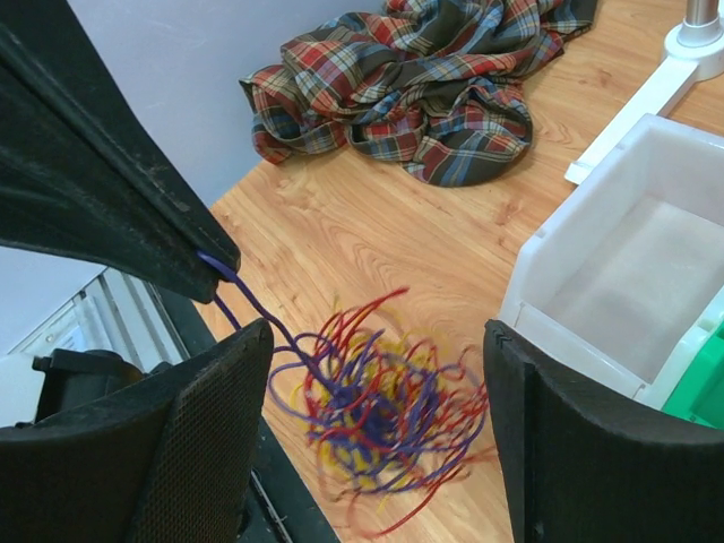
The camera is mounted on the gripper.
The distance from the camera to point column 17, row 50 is 8.9 cm.
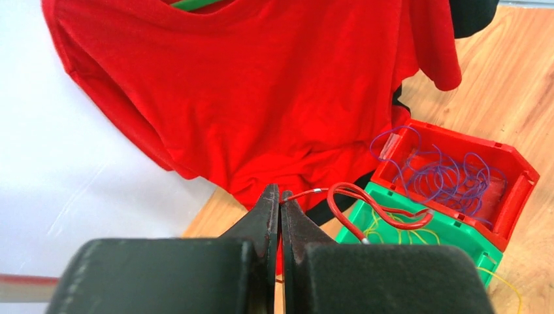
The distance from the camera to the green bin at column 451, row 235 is 37.6 cm.
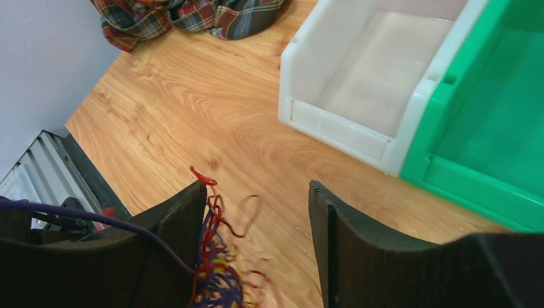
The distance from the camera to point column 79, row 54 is 50.0 cm.
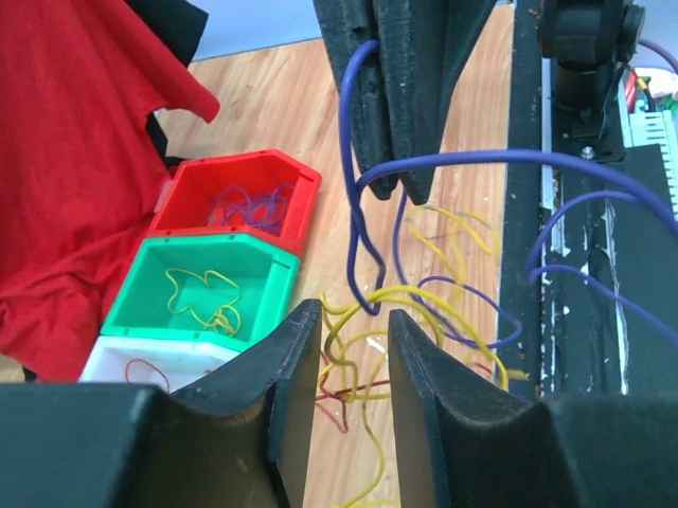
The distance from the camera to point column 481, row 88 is 59.4 cm.
